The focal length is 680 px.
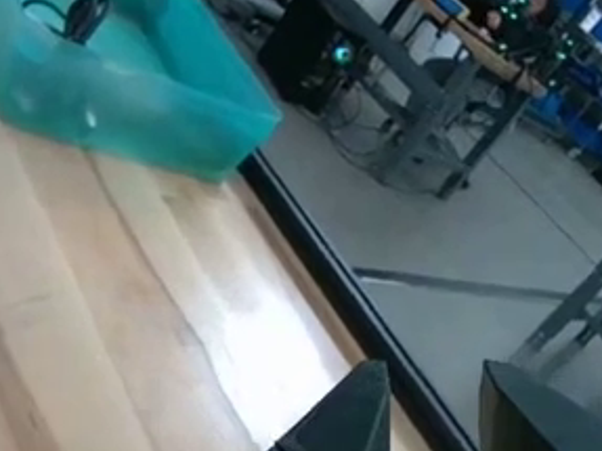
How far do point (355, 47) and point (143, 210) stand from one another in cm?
325.8

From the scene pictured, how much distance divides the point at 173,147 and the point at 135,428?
0.762 feet

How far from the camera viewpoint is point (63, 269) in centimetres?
35.8

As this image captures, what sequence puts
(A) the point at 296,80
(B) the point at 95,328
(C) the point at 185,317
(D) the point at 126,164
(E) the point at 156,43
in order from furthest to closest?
(A) the point at 296,80, (E) the point at 156,43, (D) the point at 126,164, (C) the point at 185,317, (B) the point at 95,328

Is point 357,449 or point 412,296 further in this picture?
point 412,296

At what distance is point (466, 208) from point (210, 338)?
142.06 inches

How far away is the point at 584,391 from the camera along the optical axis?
2735 mm

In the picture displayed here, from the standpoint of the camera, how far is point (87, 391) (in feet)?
0.990

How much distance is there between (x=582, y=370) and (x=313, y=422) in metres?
3.134

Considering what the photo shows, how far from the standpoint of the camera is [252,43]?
12.666 ft

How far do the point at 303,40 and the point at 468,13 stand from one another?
84.1 centimetres

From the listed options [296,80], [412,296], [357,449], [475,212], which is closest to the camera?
[357,449]

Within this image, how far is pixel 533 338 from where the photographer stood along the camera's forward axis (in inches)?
113.70

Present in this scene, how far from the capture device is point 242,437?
0.330m

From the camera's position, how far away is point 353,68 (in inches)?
141.82

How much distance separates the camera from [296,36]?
3.564m

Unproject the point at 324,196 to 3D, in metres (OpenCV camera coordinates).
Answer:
(0.103, -0.118, 2.863)

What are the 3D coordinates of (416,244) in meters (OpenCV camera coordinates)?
(0.517, 0.085, 3.013)

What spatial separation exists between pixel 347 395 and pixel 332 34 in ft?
11.454

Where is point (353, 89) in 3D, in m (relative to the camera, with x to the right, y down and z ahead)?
(0.295, -0.735, 3.772)

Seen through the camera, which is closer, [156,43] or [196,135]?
[196,135]

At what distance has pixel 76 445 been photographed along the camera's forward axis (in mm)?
277

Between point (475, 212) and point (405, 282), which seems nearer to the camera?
point (405, 282)
